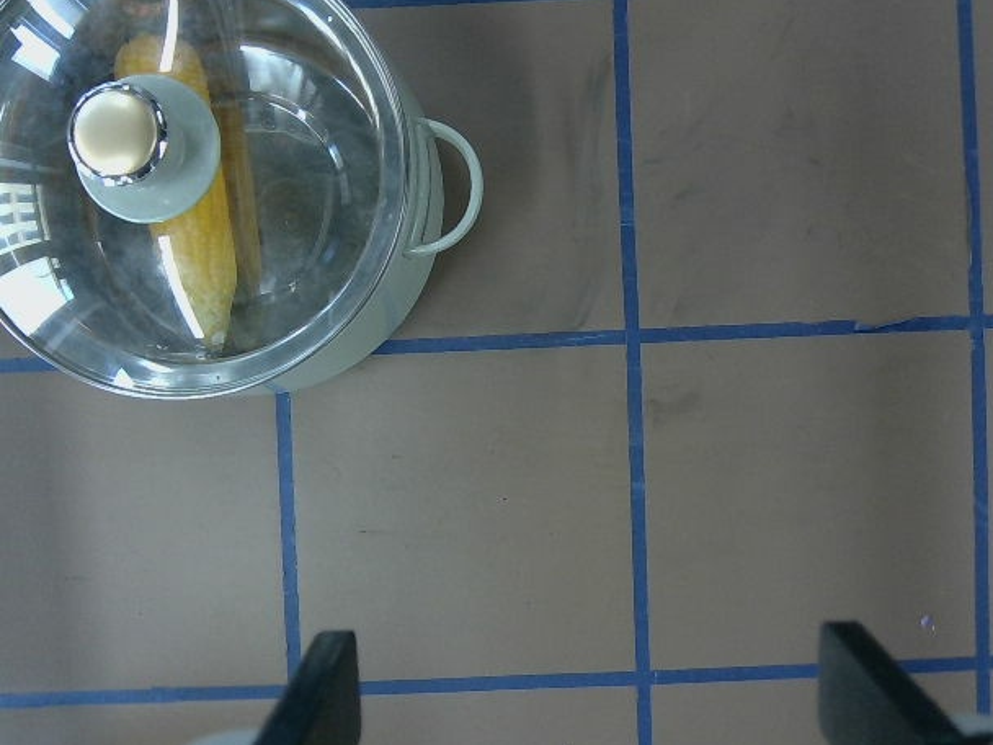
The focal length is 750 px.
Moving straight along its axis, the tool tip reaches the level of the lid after 207 mm.
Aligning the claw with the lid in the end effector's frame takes 163 mm left and 147 mm up.
